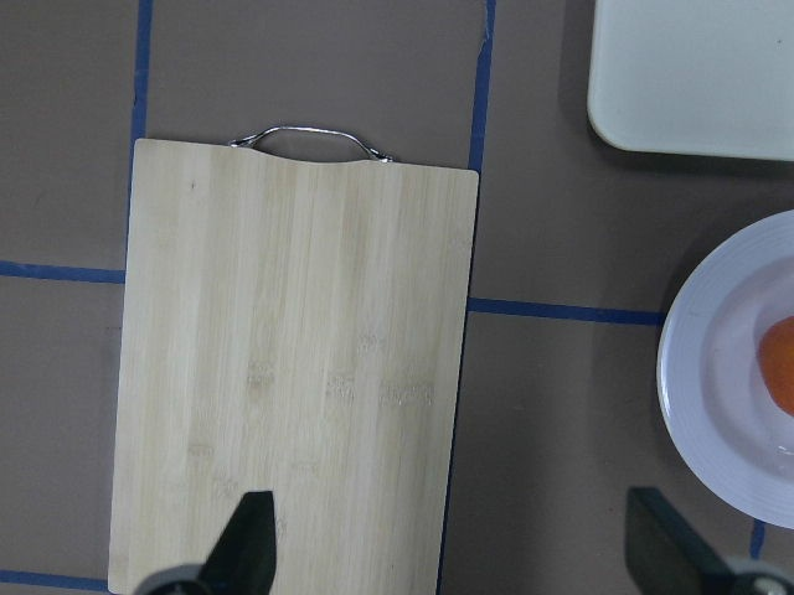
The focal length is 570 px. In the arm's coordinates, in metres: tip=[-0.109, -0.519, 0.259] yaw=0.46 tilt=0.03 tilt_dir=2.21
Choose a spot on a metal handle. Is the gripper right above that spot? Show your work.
Metal handle: at (249, 141)
Where the gripper would land: (420, 354)
Offset right in the picture ≈ -0.117 m
Offset up in the picture ≈ 0.151 m
Picture right, in the arm's axes = (cos(yaw), sin(yaw)) = (cos(0.46), sin(0.46)) = (0.896, 0.444)
Picture up, in the arm's axes = (-sin(yaw), cos(yaw)) = (-0.444, 0.896)
Move = offset right × picture right + offset up × picture up = -0.117 × (0.896, 0.444) + 0.151 × (-0.444, 0.896) = (-0.172, 0.083) m
New position = tip + move = (-0.109, -0.519) + (-0.172, 0.083) = (-0.281, -0.436) m
Length of the move = √((-0.172)² + 0.083²) = 0.191 m
Lined up (within 0.02 m)? 0.191 ≥ 0.02, so no
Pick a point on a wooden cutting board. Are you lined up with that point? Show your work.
Wooden cutting board: at (295, 294)
Where the gripper would land: (420, 354)
Offset right in the picture ≈ -0.087 m
Offset up in the picture ≈ 0.043 m
Picture right, in the arm's axes = (cos(yaw), sin(yaw)) = (cos(0.46), sin(0.46)) = (0.896, 0.444)
Picture up, in the arm's axes = (-sin(yaw), cos(yaw)) = (-0.444, 0.896)
Move = offset right × picture right + offset up × picture up = -0.087 × (0.896, 0.444) + 0.043 × (-0.444, 0.896) = (-0.097, 0.000) m
New position = tip + move = (-0.109, -0.519) + (-0.097, 0.000) = (-0.206, -0.519) m
Length of the move = √((-0.097)² + 0.000²) = 0.097 m
Lined up (within 0.02 m)? 0.097 ≥ 0.02, so no
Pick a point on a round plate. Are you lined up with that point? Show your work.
Round plate: at (732, 434)
Where the gripper would land: (420, 354)
Offset right in the picture ≈ 0.219 m
Offset up in the picture ≈ -0.057 m
Picture right, in the arm's axes = (cos(yaw), sin(yaw)) = (cos(0.46), sin(0.46)) = (0.896, 0.444)
Picture up, in the arm's axes = (-sin(yaw), cos(yaw)) = (-0.444, 0.896)
Move = offset right × picture right + offset up × picture up = 0.219 × (0.896, 0.444) + (-0.057) × (-0.444, 0.896) = (0.222, 0.046) m
New position = tip + move = (-0.109, -0.519) + (0.222, 0.046) = (0.113, -0.473) m
Length of the move = √(0.222² + 0.046²) = 0.227 m
Lined up (within 0.02 m)? 0.227 ≥ 0.02, so no
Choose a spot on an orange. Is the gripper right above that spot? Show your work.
Orange: at (776, 350)
Where the gripper would land: (420, 354)
Offset right in the picture ≈ 0.247 m
Offset up in the picture ≈ 0.003 m
Picture right, in the arm's axes = (cos(yaw), sin(yaw)) = (cos(0.46), sin(0.46)) = (0.896, 0.444)
Picture up, in the arm's axes = (-sin(yaw), cos(yaw)) = (-0.444, 0.896)
Move = offset right × picture right + offset up × picture up = 0.247 × (0.896, 0.444) + 0.003 × (-0.444, 0.896) = (0.220, 0.112) m
New position = tip + move = (-0.109, -0.519) + (0.220, 0.112) = (0.111, -0.407) m
Length of the move = √(0.220² + 0.112²) = 0.247 m
Lined up (within 0.02 m)? 0.247 ≥ 0.02, so no
